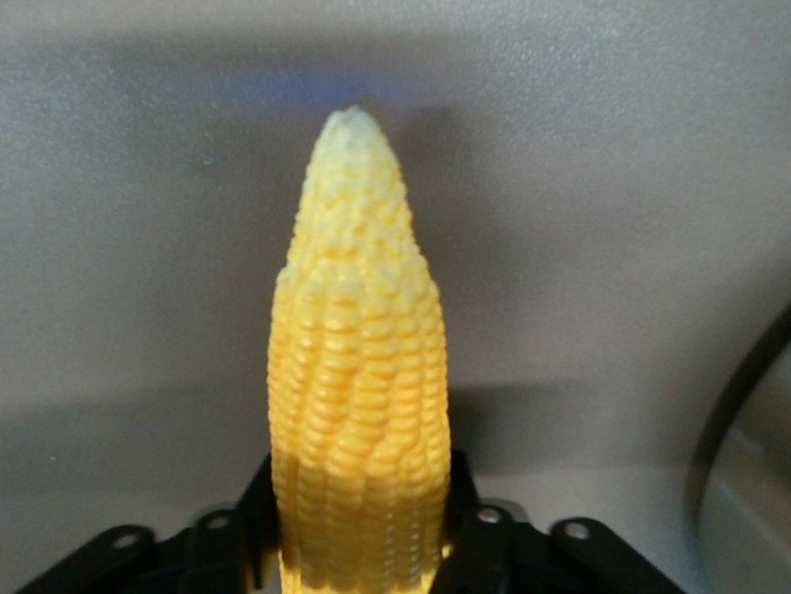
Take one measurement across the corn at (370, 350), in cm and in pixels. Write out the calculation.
Actual size ≈ 4.0 cm
Opposite edges: (268, 350), (444, 350)
Apparent size = 444 − 268 = 176 px
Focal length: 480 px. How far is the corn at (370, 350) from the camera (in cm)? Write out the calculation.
Depth = focal length × actual size / apparent size = 480 × 4.0 / 176 = 10.9 cm
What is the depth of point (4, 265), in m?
0.130
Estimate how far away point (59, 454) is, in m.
0.156
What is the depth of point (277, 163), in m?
0.120
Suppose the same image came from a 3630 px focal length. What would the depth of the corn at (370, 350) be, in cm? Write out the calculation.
Depth = focal length × actual size / apparent size = 3630 × 4.0 / 176 = 82.5 cm
